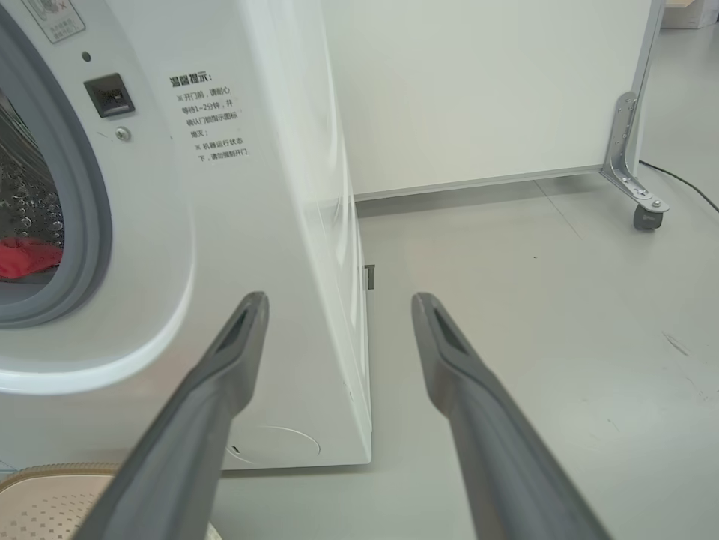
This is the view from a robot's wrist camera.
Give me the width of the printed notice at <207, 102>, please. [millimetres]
about 33 mm
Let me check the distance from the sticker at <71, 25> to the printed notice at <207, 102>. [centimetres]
about 8.2 cm
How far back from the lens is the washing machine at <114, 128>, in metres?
about 0.219 m
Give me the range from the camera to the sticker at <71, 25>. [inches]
about 7.3 in
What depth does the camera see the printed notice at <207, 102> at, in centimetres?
about 19.2 cm
